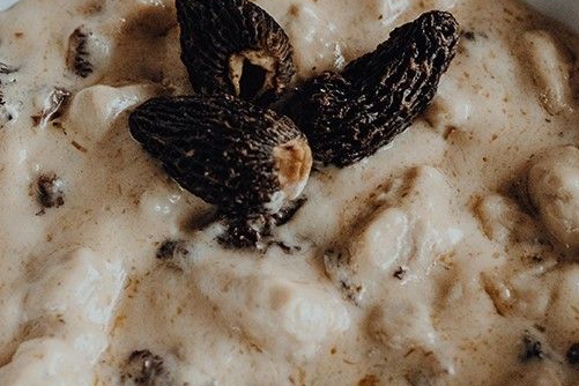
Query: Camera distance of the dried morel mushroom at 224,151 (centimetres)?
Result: 47.2 centimetres
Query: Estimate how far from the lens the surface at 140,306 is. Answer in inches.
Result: 18.8 inches
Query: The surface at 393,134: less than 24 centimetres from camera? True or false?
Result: false
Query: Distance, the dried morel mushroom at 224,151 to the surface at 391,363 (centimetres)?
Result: 5.6 centimetres
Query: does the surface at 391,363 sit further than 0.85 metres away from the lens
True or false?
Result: false
